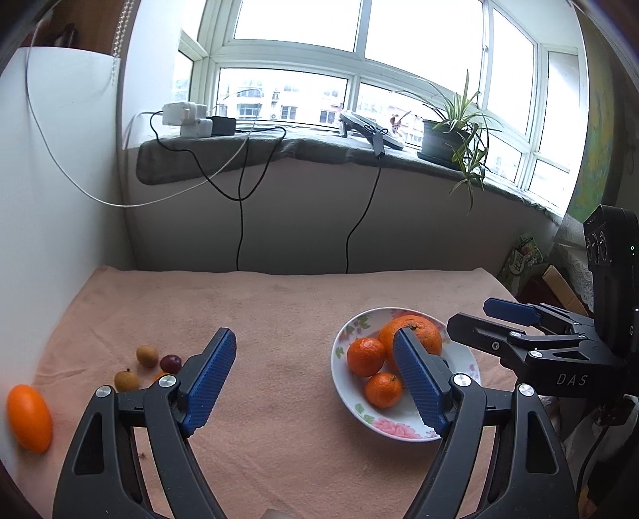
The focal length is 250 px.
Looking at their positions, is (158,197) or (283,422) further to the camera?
(158,197)

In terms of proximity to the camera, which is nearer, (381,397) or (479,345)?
(479,345)

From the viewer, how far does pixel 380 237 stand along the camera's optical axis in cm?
54.4

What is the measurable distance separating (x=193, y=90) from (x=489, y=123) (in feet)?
5.834

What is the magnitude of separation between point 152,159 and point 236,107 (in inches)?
32.87

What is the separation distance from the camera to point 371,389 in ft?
0.672

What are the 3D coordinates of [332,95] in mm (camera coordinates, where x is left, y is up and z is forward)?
(-89, 854, 1016)

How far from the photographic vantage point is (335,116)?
1.091m

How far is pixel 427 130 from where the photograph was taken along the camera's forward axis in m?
0.541

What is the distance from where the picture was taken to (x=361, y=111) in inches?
42.33

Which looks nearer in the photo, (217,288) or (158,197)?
(217,288)

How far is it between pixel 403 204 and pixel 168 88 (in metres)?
0.712

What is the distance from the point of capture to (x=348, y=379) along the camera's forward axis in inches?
8.70

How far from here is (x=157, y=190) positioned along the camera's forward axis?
39.6cm

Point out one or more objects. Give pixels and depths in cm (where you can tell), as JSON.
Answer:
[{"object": "peach cloth", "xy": [280, 311], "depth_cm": 31.6}, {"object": "oval orange fruit", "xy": [30, 417]}]

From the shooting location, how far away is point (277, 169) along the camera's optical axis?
424 mm

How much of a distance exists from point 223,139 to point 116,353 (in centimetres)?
38.2

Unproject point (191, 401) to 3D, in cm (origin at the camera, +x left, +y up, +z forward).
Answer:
(4.0, -4.4, 6.4)
